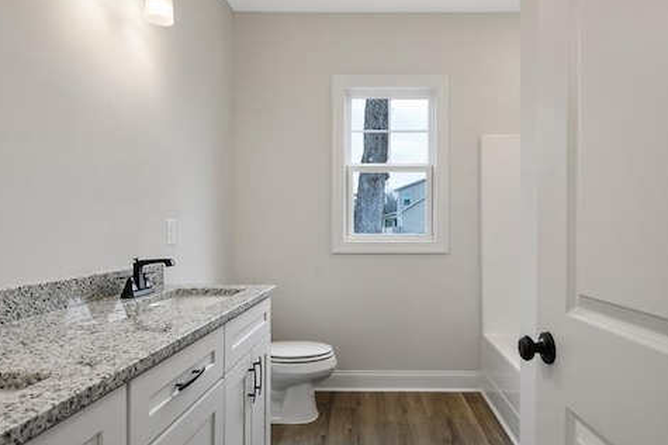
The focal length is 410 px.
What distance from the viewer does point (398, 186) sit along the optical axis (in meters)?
3.07

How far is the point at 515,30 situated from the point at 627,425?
117 inches

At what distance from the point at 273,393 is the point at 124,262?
1.24 m

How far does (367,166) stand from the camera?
3.06 meters

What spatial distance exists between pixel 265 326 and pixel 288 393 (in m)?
0.80

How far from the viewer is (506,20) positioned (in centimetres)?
289

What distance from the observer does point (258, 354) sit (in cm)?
177

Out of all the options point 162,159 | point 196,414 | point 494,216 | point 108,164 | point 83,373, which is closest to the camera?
point 83,373

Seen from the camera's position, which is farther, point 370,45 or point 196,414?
point 370,45

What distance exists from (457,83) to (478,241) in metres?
1.14

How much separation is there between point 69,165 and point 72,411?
1074mm

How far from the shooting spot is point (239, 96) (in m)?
3.07

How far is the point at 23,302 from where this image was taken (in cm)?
129

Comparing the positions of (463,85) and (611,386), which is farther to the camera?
(463,85)

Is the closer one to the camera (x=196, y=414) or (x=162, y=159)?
(x=196, y=414)

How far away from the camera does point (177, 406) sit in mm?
1075

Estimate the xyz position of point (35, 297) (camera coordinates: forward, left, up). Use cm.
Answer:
(134, 89, -23)

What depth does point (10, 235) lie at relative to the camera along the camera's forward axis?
50.8 inches

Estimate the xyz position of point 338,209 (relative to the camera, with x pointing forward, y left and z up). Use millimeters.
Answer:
(2970, -43, 92)

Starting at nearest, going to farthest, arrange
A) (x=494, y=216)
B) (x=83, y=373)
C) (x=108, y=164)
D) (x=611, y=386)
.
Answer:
(x=611, y=386), (x=83, y=373), (x=108, y=164), (x=494, y=216)

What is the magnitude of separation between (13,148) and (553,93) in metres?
1.46

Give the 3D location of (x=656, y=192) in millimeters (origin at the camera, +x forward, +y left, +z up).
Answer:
(549, -462, 43)

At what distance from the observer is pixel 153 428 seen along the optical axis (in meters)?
0.95
